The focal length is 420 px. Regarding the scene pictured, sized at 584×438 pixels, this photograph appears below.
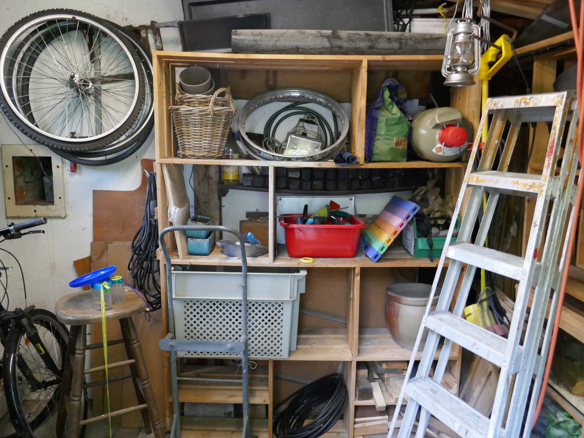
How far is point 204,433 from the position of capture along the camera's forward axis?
2250 millimetres

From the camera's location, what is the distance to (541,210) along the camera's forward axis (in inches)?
48.1

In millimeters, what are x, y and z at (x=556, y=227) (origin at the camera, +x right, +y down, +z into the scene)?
(815, 27, 1281)

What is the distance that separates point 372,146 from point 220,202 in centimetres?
94

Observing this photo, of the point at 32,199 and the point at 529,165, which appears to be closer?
the point at 529,165

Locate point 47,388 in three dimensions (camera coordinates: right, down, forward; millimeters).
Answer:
(-1332, 926, 2264)

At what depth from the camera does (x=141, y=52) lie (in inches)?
87.7

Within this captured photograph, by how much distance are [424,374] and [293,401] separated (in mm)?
1107

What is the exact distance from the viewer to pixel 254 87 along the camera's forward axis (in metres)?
2.30

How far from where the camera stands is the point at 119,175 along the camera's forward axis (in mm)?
2414

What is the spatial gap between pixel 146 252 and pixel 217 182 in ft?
1.80

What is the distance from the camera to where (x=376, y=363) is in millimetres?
2293

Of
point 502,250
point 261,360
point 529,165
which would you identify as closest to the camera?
point 529,165

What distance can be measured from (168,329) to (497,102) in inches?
71.7

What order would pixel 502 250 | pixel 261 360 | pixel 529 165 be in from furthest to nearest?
pixel 261 360, pixel 502 250, pixel 529 165

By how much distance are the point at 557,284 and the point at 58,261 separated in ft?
8.23

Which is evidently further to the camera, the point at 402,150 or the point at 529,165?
the point at 402,150

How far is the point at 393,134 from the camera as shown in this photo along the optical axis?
6.73 feet

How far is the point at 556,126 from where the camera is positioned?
125 centimetres

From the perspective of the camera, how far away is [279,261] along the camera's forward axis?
209 cm

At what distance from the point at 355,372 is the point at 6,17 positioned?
2732mm

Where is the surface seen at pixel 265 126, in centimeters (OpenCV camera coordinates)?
(-15, -53, 238)

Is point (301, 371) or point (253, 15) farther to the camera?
point (301, 371)
